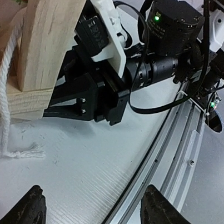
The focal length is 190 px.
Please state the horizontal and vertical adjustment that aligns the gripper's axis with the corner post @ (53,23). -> 0.019 m left, 0.083 m up
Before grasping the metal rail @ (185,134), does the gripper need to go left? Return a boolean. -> False
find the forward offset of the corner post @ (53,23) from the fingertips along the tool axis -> 0.031 m
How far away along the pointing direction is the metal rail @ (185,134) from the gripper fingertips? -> 0.209 m
